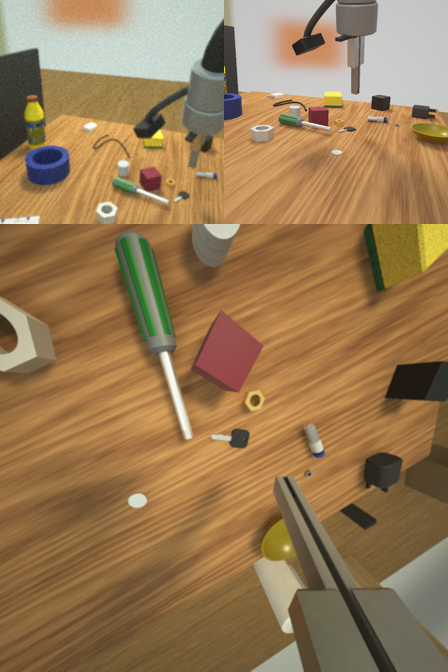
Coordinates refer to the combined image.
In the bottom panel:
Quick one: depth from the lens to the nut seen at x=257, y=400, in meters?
0.177 metres.
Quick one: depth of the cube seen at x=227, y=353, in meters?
0.121 metres.
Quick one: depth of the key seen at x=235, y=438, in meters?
0.187 metres.
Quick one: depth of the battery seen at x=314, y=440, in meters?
0.208 metres.
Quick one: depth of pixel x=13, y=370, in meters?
0.111 metres.
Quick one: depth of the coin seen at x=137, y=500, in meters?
0.182 metres.
